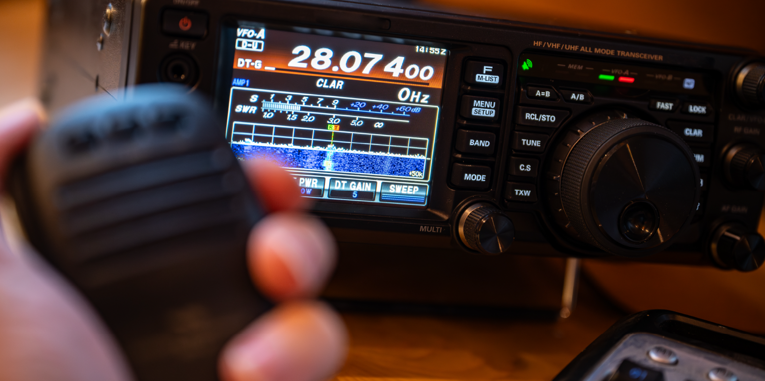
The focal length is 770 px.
What distance separates the spot at (206,256) from the camera?
A: 315 mm B: 162 mm
B
Need the farther of the spot at (673,291) and the spot at (611,144) from the camera.
A: the spot at (611,144) B: the spot at (673,291)
B
What's the z-distance of the main tuning dial seen at (623,184) from the camera?
A: 84 mm B: 49 mm C: 244 mm D: 143 mm
C
Quick one: depth of the spot at (244,119)?
A: 40 mm B: 136 mm C: 250 mm D: 74 mm
C
Not the pixel distance, the real one: how far is the main tuning dial seen at (623,184) from the spot at (673,291)?
A: 111 mm B: 200 mm
A
Taking depth into account, what's the distance between the spot at (244,119) and the spot at (611,144)?
A: 118 mm B: 201 mm C: 343 mm
A
